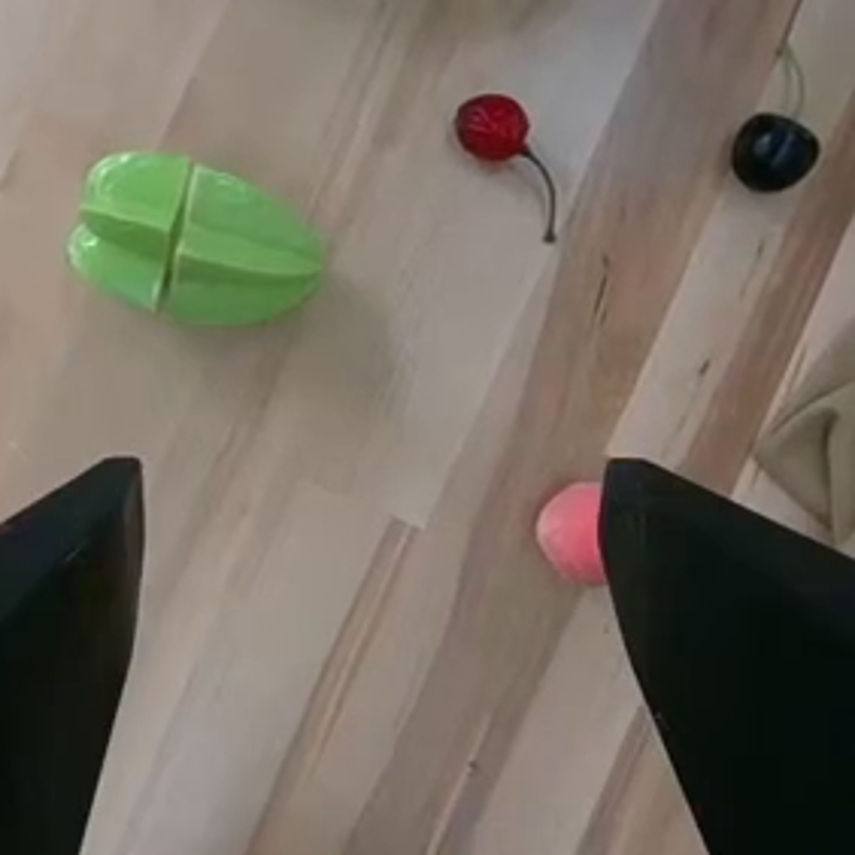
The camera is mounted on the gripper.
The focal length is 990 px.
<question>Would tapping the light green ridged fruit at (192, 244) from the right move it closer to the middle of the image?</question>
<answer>no</answer>
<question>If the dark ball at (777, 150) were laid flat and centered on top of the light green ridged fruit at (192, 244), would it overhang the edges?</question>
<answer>no</answer>
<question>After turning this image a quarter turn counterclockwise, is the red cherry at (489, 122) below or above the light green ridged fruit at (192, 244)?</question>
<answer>above</answer>
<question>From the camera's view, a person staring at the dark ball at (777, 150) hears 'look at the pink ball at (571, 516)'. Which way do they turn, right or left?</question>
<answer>left</answer>
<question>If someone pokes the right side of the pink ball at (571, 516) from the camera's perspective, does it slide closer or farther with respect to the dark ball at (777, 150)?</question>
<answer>farther</answer>
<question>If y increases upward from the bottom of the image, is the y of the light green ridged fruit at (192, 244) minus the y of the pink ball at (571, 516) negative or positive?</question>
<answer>positive</answer>
